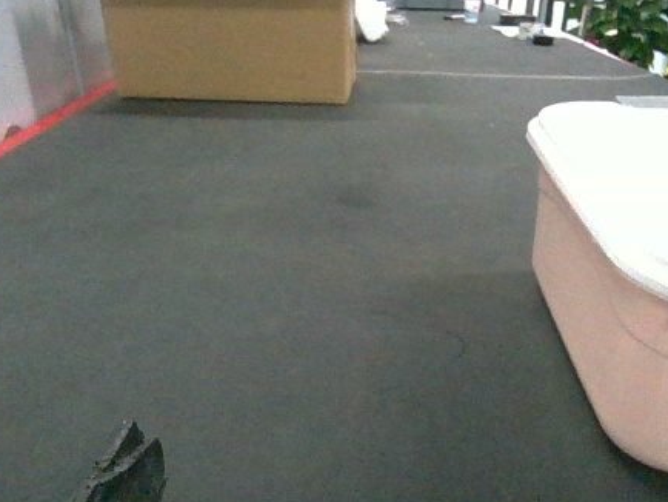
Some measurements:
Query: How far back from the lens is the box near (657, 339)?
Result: 313 mm
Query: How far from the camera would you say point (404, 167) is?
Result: 900 mm
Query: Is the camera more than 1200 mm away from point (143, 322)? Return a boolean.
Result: false
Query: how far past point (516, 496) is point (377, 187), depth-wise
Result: 471 mm
